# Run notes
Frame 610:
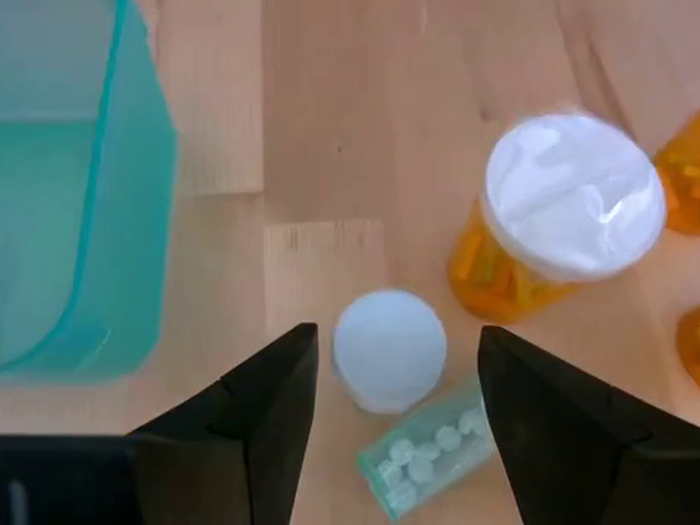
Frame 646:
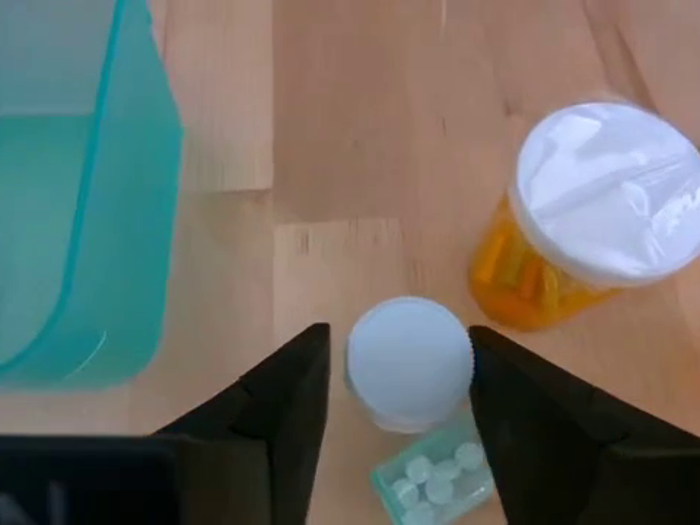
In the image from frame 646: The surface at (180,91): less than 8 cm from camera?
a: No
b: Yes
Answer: a: No
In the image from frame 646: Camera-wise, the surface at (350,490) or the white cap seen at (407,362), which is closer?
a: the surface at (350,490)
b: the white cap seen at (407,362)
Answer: b: the white cap seen at (407,362)
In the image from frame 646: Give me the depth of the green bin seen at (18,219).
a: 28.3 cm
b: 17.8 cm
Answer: b: 17.8 cm
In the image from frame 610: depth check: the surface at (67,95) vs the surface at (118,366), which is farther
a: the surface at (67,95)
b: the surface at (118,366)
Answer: a: the surface at (67,95)
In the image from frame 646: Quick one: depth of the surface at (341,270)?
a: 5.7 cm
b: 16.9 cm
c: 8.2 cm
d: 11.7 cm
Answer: b: 16.9 cm
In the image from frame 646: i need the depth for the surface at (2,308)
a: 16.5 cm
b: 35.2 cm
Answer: a: 16.5 cm
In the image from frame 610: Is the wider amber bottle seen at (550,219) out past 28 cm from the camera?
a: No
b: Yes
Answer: a: No
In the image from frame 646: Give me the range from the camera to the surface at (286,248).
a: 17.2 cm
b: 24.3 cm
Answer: a: 17.2 cm
